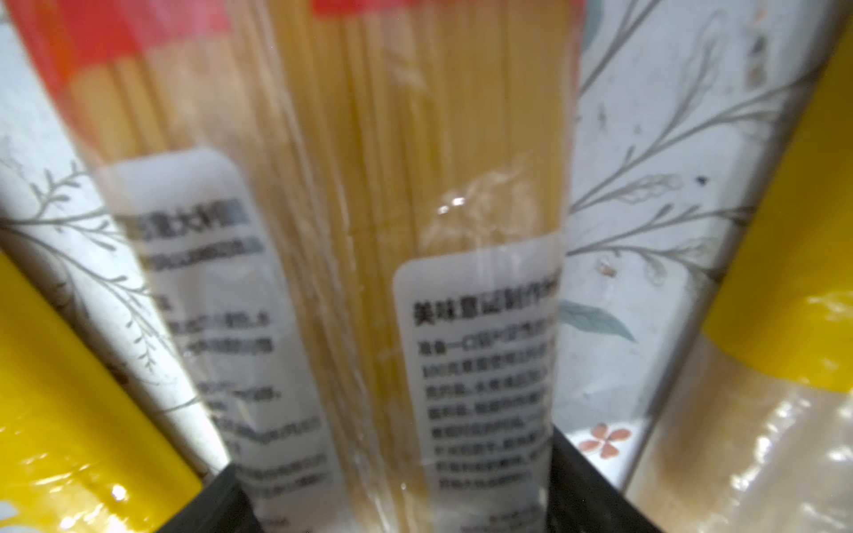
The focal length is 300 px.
What lateral offset separates the outermost yellow bag at column 93, row 472 from the gripper's fingertips? No need to be exact. That's 9cm to the left.
How far does the camera sit from the outermost yellow bag at column 93, row 472? No need to be exact. Approximately 8cm.
